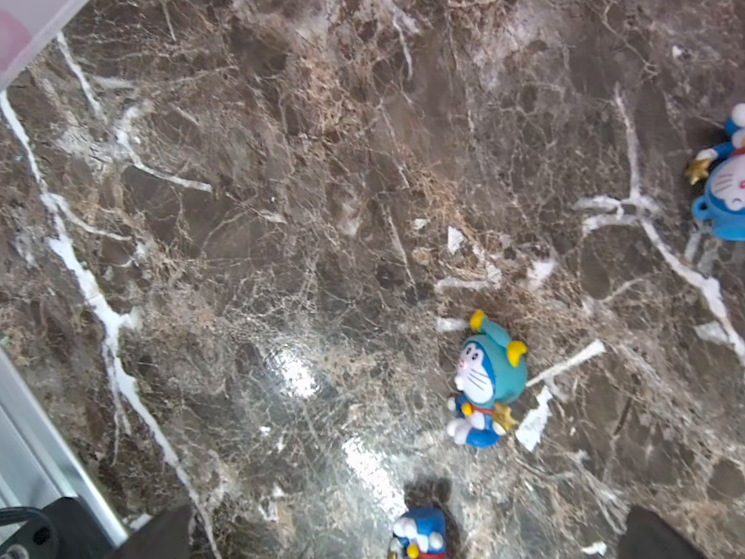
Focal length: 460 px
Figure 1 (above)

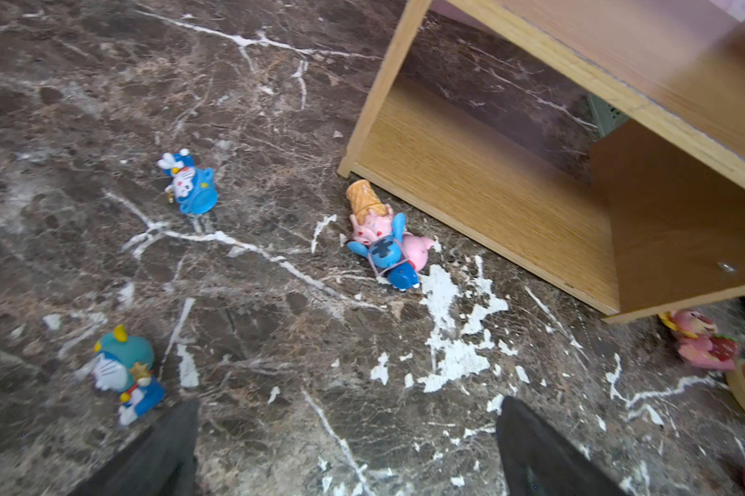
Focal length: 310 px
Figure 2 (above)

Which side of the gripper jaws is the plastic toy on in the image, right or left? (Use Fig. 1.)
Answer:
Right
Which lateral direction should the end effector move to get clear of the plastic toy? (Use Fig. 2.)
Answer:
Right
